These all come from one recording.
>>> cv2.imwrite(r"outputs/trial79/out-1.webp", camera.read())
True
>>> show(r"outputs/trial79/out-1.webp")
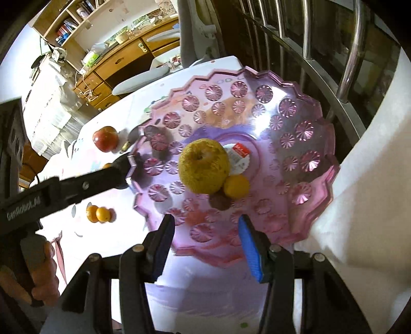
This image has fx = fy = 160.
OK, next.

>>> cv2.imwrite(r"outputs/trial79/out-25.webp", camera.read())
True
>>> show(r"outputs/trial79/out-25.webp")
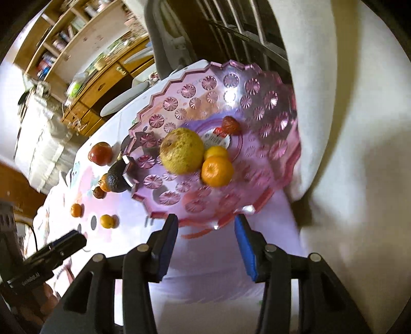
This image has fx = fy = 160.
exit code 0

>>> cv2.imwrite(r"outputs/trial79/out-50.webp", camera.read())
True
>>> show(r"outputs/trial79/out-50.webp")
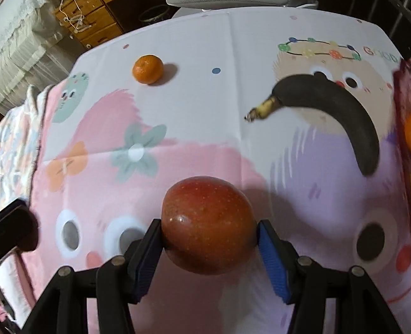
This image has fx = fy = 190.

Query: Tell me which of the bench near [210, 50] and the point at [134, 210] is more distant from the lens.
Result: the bench near [210, 50]
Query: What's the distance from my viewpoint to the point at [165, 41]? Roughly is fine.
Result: roughly 26 cm
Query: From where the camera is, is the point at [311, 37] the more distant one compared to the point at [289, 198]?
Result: yes
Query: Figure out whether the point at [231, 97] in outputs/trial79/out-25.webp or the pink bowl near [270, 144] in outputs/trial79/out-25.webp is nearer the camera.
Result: the pink bowl near [270, 144] in outputs/trial79/out-25.webp
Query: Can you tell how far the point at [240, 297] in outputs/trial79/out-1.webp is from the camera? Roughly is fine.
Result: roughly 17 cm
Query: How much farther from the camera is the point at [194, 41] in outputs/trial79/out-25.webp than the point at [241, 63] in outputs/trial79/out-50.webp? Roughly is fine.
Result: 41 cm
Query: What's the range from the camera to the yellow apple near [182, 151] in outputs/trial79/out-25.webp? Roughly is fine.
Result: roughly 20 cm
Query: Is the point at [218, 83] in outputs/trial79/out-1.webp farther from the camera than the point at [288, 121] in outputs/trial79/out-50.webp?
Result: yes
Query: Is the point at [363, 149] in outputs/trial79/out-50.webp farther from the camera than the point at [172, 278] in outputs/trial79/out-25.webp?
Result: no
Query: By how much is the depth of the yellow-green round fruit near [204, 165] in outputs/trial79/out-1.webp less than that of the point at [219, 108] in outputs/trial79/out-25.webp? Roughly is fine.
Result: 8 cm
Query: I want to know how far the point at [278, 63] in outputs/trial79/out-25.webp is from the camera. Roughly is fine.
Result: roughly 22 cm
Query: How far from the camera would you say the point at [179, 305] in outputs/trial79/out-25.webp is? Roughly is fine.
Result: roughly 19 cm
